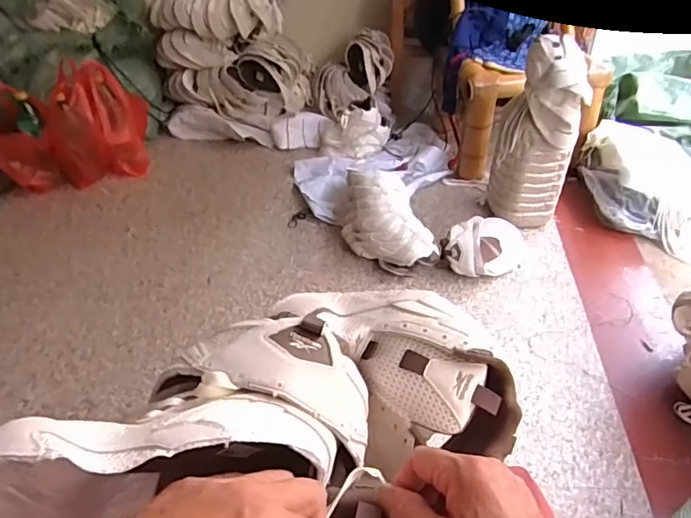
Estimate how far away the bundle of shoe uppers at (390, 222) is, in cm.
134.4
